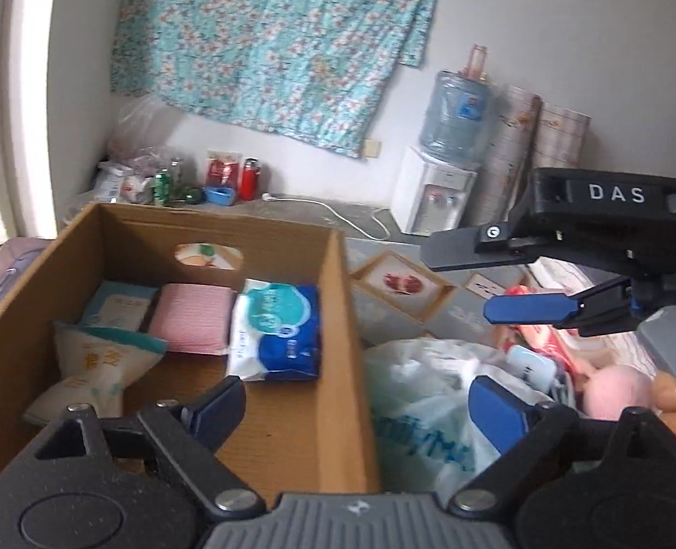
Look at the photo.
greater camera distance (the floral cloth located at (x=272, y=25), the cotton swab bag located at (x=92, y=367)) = The floral cloth.
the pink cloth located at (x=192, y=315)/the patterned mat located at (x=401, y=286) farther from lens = The patterned mat.
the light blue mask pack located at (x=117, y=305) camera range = 16.1 inches.
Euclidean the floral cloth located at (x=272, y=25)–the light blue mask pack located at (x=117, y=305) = 60.9 inches.
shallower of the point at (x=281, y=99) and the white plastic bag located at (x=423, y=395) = The white plastic bag located at (x=423, y=395).
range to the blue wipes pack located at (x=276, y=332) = 15.5 inches.
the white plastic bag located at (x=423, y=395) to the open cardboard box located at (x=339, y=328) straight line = 3.4 inches.
